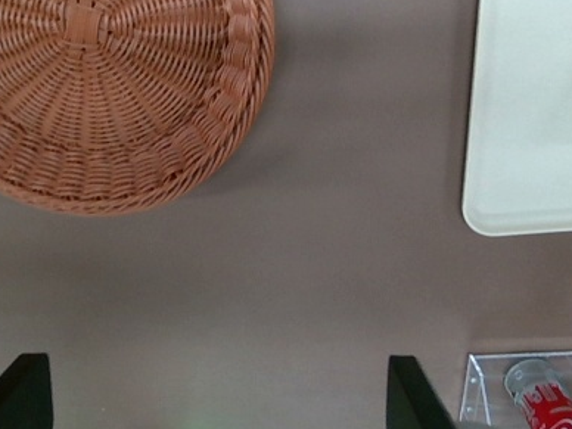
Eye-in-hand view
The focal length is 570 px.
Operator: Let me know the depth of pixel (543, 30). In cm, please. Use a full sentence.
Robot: The range from the camera to pixel (543, 30) is 46.4 centimetres.
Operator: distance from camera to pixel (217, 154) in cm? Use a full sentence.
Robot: The camera is separated from pixel (217, 154) by 44.6 centimetres.
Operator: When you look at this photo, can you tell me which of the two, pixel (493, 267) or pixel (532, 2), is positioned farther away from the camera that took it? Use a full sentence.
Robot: In terms of distance to the camera, between pixel (493, 267) and pixel (532, 2) the larger belongs to pixel (493, 267).
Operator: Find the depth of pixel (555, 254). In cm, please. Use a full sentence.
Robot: The camera depth at pixel (555, 254) is 56.9 centimetres.
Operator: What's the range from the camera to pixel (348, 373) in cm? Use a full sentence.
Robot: The distance between the camera and pixel (348, 373) comes out to 63.0 centimetres.
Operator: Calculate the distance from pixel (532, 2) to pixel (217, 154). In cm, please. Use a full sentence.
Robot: The real-world distance between pixel (532, 2) and pixel (217, 154) is approximately 28.0 centimetres.
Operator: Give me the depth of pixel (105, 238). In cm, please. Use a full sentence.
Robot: The range from the camera to pixel (105, 238) is 53.9 centimetres.
